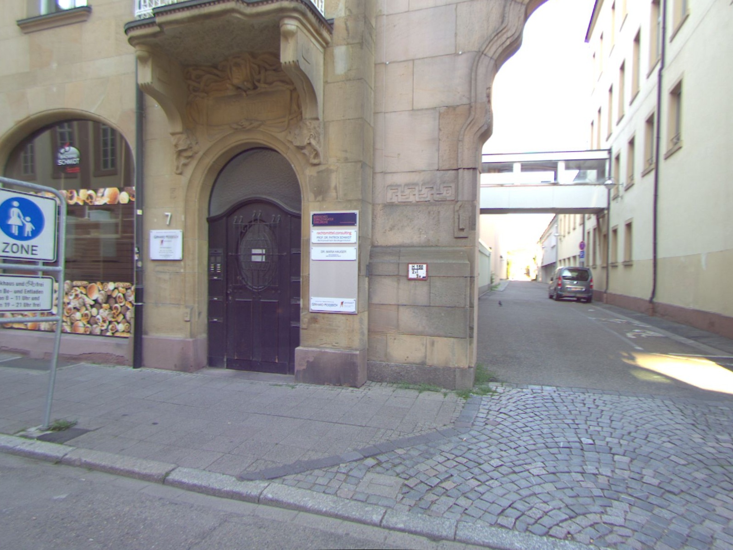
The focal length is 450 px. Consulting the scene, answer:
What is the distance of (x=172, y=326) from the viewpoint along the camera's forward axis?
626 centimetres

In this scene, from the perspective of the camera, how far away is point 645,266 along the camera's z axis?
586 inches

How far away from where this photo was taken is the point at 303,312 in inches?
219

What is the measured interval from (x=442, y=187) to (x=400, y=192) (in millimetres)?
532

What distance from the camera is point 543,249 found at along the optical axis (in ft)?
209

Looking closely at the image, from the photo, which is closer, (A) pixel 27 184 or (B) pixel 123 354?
(B) pixel 123 354

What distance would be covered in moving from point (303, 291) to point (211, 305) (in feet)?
5.40

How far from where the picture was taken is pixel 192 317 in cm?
634

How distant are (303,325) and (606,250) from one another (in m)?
20.0

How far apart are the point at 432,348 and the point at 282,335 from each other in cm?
203

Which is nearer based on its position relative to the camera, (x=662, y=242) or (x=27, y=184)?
(x=27, y=184)

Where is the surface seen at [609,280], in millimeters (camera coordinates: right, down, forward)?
(11169, 253, 20592)

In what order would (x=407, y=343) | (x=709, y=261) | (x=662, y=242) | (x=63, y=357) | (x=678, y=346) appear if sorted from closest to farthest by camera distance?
(x=407, y=343)
(x=63, y=357)
(x=678, y=346)
(x=709, y=261)
(x=662, y=242)

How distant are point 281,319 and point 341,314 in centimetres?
100

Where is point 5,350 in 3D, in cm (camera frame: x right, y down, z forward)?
(-585, 117, 734)

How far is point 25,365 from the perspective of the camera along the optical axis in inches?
262

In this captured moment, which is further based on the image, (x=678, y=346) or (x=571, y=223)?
(x=571, y=223)

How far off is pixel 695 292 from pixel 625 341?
3.98m

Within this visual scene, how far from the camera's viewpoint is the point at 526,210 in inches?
967

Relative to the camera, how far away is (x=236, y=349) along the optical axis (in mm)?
6256

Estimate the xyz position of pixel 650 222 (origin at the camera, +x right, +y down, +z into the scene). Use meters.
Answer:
(8.95, -1.57, 14.14)

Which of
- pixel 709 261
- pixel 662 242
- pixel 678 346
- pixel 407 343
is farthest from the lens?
pixel 662 242

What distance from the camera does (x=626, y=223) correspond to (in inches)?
721
